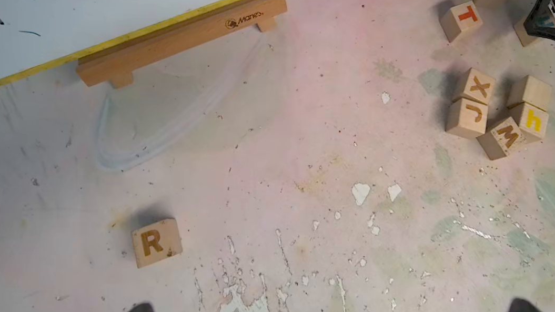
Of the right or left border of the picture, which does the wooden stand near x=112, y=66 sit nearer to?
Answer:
Left.
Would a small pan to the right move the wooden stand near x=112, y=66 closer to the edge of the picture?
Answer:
Yes.
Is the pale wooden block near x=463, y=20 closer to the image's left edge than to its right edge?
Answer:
No.
